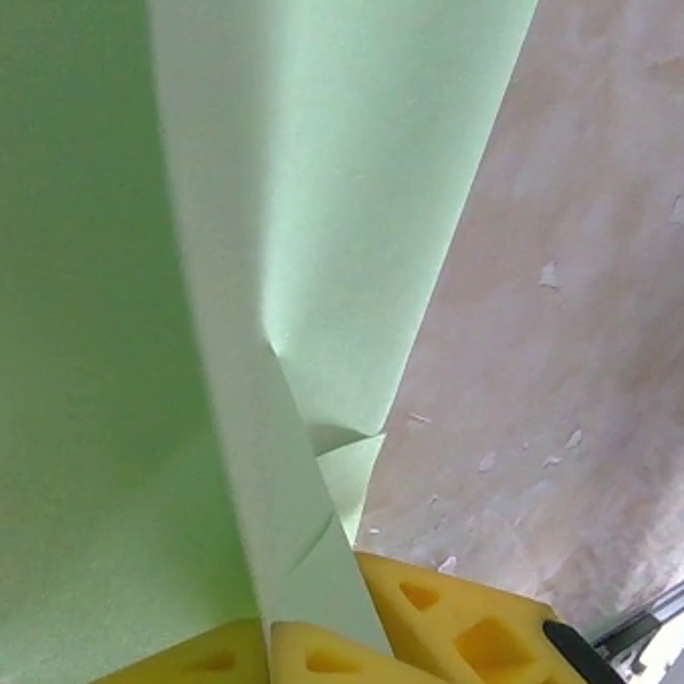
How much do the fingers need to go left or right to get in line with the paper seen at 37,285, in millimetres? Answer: 26 mm left
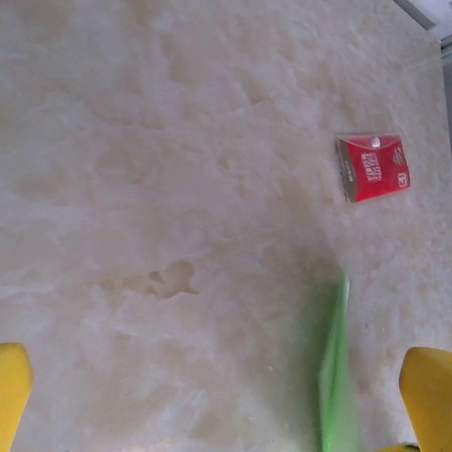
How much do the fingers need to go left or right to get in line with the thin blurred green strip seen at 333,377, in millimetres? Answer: 124 mm right
